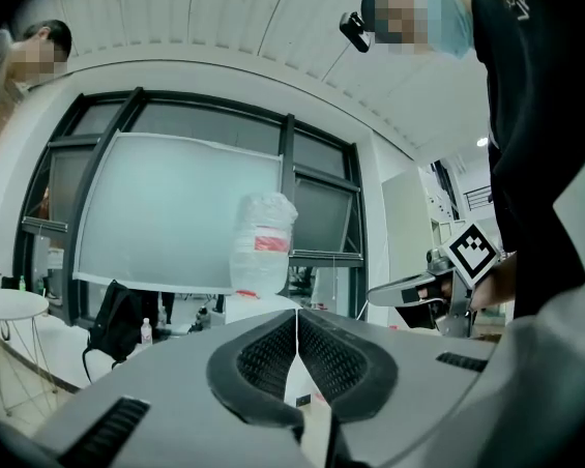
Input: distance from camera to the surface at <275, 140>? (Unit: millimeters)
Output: 1720
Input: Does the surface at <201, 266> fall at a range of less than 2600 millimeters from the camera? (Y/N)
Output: Y
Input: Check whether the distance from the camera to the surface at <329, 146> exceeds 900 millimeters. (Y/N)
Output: Y
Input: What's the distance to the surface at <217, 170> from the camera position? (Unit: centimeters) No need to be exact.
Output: 133
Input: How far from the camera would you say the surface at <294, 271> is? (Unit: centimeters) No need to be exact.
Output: 161
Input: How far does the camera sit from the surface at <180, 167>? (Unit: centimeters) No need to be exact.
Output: 119
